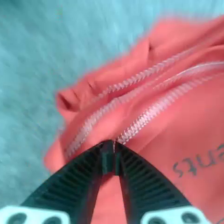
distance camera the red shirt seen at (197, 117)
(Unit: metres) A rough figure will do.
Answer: 0.14 metres.
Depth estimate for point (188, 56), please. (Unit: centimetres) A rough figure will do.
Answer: 13 centimetres.
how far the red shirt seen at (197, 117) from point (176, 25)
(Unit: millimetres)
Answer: 61 millimetres.
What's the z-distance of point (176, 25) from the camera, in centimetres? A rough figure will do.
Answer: 13 centimetres.
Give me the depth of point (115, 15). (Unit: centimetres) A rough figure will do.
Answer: 13 centimetres.
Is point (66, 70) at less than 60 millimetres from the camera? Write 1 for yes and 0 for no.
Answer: 0
